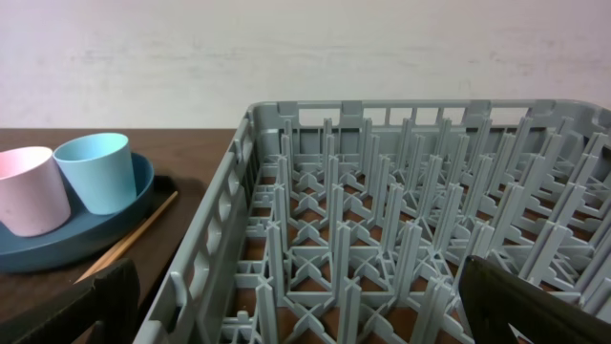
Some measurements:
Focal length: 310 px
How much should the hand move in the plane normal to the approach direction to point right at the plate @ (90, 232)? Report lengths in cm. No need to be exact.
20cm to the left, 10cm down
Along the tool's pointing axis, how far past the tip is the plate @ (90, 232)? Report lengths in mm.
about 168mm
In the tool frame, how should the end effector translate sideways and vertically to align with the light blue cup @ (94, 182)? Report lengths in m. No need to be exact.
0.24m to the left, 0.08m down
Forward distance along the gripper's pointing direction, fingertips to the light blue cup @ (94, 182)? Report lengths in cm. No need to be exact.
about 23cm
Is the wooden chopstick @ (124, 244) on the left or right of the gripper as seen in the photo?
left
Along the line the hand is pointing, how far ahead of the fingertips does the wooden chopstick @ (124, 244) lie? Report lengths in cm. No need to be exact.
about 20cm
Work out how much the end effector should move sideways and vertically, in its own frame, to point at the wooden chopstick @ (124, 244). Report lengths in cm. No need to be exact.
19cm to the left, 14cm down
